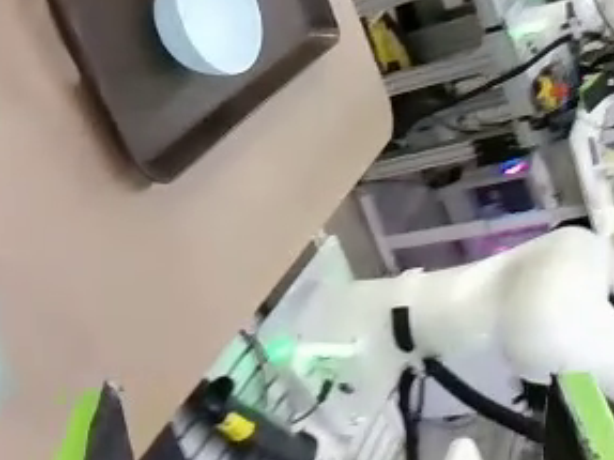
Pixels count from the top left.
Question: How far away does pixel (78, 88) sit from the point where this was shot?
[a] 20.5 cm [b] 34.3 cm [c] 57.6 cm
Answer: c

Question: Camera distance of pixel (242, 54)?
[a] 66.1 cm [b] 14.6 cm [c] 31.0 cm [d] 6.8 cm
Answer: a

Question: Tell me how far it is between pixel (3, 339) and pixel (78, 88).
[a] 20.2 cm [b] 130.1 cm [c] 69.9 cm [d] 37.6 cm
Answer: a

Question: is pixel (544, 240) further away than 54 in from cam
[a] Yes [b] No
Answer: b

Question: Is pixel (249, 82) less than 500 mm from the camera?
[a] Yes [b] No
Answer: b

